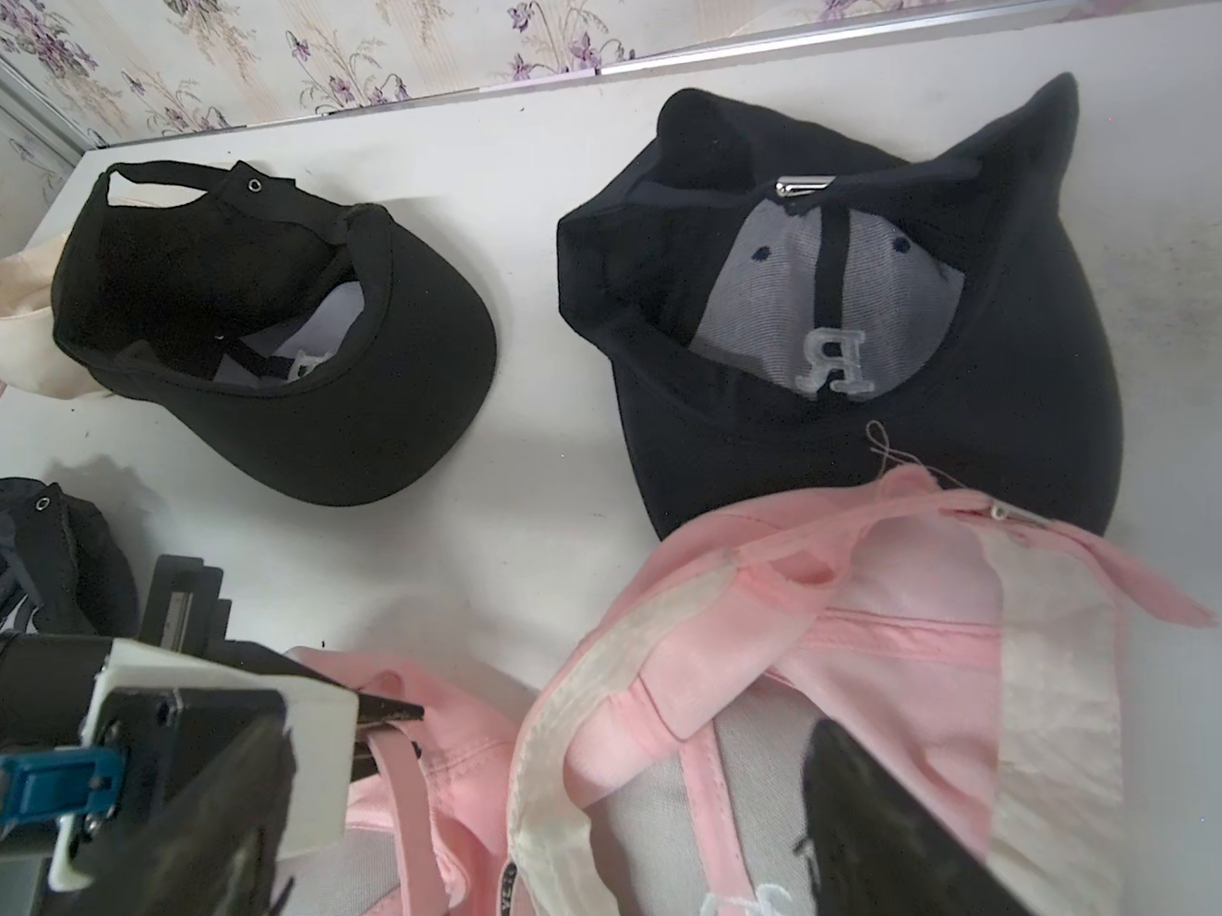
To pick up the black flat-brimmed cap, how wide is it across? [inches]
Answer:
I'd say 9.8 inches.
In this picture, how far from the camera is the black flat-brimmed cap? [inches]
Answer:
13.8 inches from the camera.
